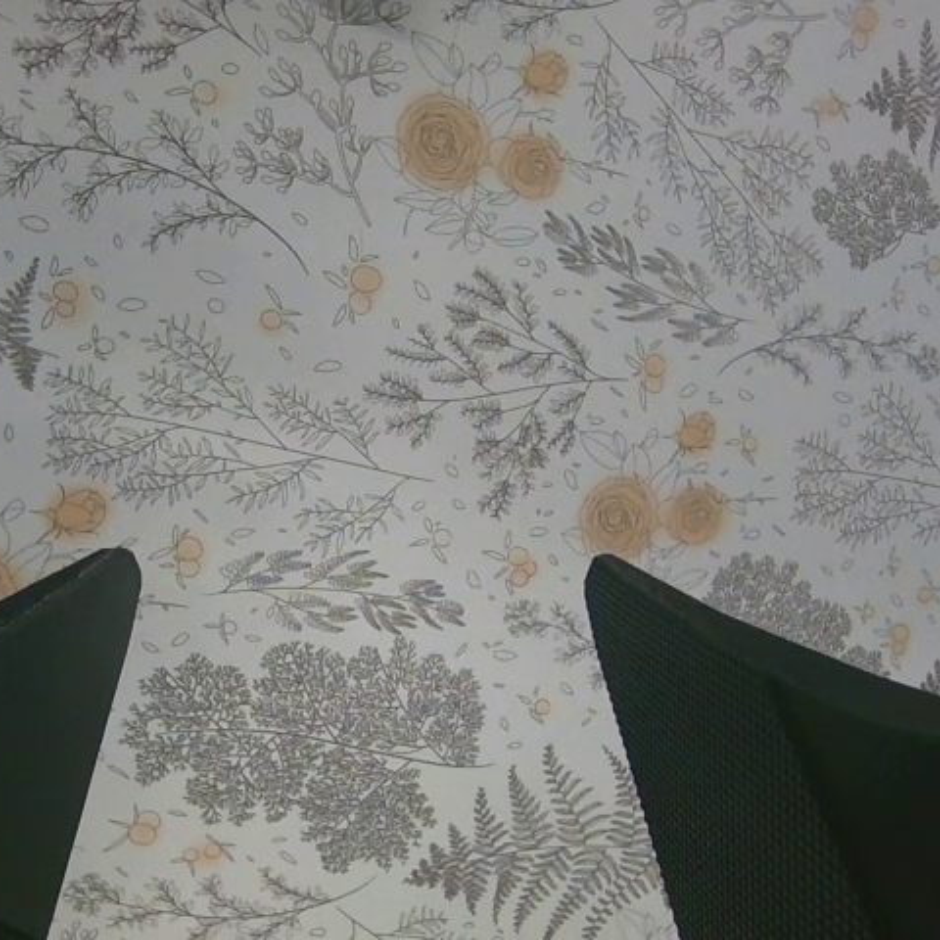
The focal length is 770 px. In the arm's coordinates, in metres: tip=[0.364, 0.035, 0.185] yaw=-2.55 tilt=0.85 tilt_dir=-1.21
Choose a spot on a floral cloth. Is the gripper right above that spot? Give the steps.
Floral cloth: pixel (371, 312)
Where the gripper would land: (257, 497)
Gap right in the image ≈ 0.047 m
Gap up in the image ≈ 0.076 m
Image right, in the arm's axes = (cos(yaw), sin(yaw)) = (cos(-2.55), sin(-2.55)) = (-0.830, -0.558)
Image up, in the arm's axes = (-sin(yaw), cos(yaw)) = (0.558, -0.830)
Move = gap right × image right + gap up × image up = 0.047 × (-0.830, -0.558) + 0.076 × (0.558, -0.830) = (0.003, -0.089) m
Target = tip + move = (0.364, 0.035) + (0.003, -0.089) = (0.367, -0.054) m
Distance to move = √(0.003² + (-0.089)²) = 0.089 m
Lined up (within 0.02 m)? 0.089 ≥ 0.02, so no
